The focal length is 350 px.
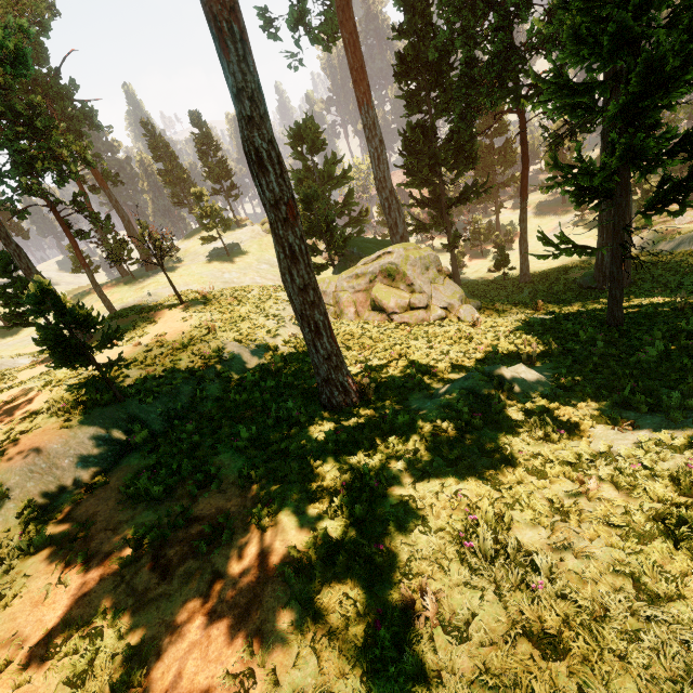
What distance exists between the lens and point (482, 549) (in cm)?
429

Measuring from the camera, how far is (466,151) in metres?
29.0

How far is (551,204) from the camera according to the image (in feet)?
209

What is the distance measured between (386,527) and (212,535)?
292cm

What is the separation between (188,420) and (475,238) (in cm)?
5258

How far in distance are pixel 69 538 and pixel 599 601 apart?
849 cm

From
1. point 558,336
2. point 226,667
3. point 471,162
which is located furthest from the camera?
point 471,162

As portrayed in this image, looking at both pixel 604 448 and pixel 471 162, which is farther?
pixel 471 162

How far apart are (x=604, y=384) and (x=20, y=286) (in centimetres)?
2584

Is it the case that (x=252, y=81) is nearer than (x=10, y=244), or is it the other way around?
(x=252, y=81)

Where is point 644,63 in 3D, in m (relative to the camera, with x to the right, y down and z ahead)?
(7.19, -6.82, 8.35)

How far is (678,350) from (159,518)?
538 inches

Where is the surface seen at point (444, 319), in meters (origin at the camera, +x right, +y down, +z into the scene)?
(4.78, -1.29, 16.89)

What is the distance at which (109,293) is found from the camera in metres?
39.3

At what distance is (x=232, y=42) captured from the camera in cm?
546

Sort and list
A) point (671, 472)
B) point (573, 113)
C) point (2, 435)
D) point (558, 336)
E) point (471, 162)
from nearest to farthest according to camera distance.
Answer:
point (671, 472) < point (2, 435) < point (573, 113) < point (558, 336) < point (471, 162)

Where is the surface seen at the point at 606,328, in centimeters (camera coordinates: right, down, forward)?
(964, -66, 1282)

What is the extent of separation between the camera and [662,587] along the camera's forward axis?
3.52 metres

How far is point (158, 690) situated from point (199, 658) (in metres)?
0.48

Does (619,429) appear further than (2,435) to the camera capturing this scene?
No

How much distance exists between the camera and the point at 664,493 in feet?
14.9

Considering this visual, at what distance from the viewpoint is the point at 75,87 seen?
41.2 meters

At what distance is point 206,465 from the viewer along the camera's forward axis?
25.6 ft
